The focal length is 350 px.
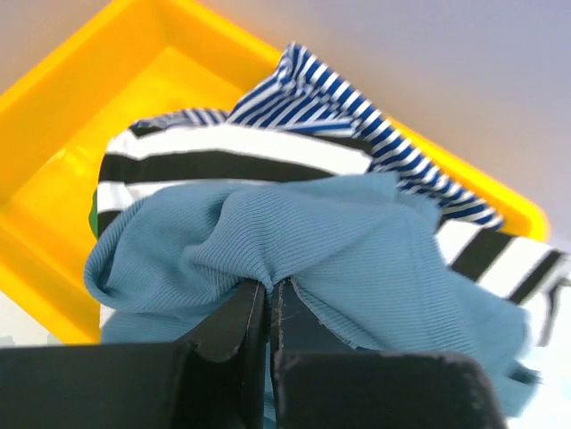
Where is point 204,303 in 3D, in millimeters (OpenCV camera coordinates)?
(-32, 32, 128)

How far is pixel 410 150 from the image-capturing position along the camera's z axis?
239mm

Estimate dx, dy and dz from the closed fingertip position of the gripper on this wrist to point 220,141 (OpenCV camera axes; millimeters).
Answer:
(-35, -71, 67)

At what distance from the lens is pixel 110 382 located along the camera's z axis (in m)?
0.031

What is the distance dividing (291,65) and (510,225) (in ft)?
0.627

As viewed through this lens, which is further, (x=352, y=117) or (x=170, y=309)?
(x=352, y=117)

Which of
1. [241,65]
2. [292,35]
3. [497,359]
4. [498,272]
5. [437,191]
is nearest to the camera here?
[497,359]

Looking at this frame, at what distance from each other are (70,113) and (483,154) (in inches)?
13.30

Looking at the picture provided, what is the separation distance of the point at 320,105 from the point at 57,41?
24.1 centimetres

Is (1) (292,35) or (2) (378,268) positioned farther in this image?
(1) (292,35)

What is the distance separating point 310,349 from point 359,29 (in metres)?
0.235

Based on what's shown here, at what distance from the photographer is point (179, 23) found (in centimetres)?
30.2

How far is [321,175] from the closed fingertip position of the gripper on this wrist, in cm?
9.4

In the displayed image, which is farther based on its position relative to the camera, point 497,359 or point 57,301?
point 57,301

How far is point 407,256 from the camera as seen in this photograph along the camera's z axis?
0.456 ft

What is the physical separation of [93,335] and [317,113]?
0.202 metres

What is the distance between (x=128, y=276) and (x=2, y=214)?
0.725 feet

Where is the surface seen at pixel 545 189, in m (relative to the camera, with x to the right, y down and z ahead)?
(0.197, -0.021, 0.266)

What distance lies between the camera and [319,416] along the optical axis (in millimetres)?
30

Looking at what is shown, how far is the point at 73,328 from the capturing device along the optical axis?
0.669ft

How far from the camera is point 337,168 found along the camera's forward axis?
0.226 metres

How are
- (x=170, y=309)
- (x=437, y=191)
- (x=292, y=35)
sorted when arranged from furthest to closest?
(x=292, y=35), (x=437, y=191), (x=170, y=309)

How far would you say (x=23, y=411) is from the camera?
0.030 meters

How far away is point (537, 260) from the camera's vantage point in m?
0.208

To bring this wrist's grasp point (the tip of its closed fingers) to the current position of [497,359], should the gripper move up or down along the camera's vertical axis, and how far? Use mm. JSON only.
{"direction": "down", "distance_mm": 41}

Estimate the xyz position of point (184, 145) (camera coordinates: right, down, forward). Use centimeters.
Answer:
(-6.7, -4.5, 21.8)

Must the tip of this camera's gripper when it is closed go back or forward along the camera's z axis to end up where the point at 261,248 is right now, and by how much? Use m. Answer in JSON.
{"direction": "back", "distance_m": 0.025}
